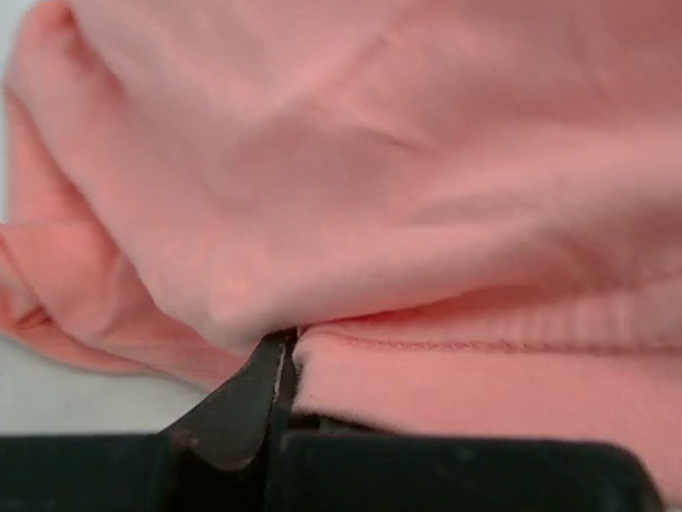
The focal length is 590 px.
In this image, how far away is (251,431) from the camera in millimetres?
81

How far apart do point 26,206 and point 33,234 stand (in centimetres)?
1.9

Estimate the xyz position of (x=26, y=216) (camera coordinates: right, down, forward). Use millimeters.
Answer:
(-112, -14, 207)

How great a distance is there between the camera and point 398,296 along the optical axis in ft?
0.37

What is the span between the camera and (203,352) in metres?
0.19

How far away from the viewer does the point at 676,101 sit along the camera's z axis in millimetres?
107

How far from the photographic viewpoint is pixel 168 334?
190 millimetres

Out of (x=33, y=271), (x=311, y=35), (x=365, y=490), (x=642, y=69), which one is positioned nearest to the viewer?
(x=365, y=490)

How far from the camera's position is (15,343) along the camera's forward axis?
0.20 metres

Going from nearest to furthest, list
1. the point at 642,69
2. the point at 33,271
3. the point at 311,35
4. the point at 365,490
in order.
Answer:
the point at 365,490, the point at 642,69, the point at 311,35, the point at 33,271

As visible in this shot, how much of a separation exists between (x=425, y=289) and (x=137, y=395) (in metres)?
0.13

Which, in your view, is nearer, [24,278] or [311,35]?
[311,35]

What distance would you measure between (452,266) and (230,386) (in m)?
0.04

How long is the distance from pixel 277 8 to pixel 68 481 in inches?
4.89

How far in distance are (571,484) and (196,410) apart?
69mm

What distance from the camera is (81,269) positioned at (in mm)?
192

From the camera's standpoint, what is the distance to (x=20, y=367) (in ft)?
0.65

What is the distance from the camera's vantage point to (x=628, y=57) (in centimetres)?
11.0

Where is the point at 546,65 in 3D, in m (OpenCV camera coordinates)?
(0.039, -0.036, 0.113)

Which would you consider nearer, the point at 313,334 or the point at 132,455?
the point at 132,455

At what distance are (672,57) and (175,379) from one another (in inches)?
6.87

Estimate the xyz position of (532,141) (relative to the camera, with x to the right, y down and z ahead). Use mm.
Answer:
(37, -22, 114)

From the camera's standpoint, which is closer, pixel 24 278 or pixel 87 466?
pixel 87 466
